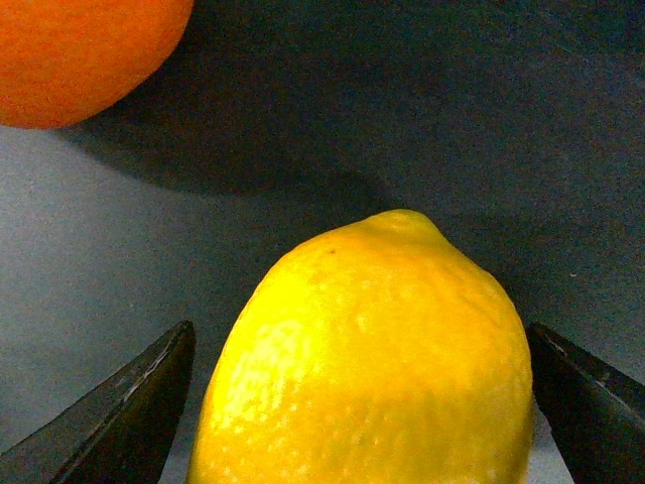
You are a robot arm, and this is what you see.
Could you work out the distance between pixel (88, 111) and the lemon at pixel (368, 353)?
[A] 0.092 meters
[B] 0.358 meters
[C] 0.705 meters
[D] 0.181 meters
A
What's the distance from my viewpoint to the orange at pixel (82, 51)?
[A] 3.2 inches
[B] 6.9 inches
A
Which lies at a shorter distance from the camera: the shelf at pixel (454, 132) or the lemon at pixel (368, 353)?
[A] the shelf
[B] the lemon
B
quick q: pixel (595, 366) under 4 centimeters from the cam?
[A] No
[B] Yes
A
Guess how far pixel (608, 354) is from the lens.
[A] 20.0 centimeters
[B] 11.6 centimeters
B
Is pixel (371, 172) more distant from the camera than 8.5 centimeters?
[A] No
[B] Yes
B
